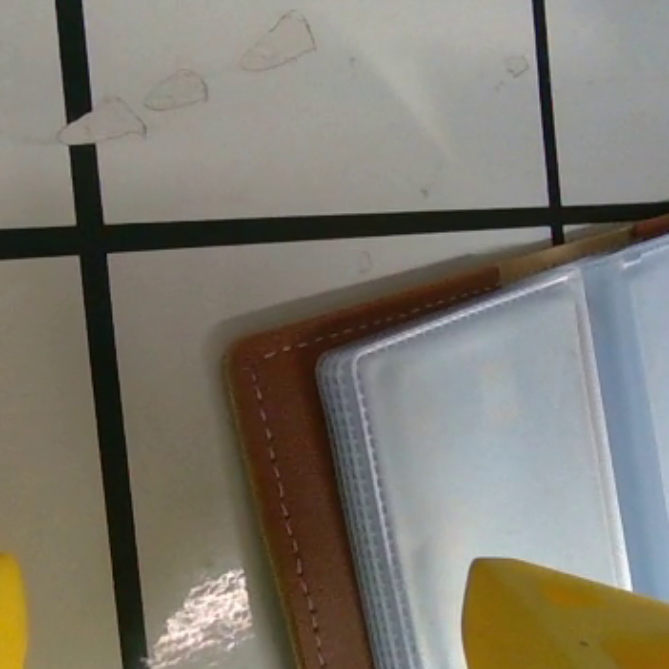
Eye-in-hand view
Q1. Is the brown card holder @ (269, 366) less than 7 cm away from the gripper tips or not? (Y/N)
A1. Y

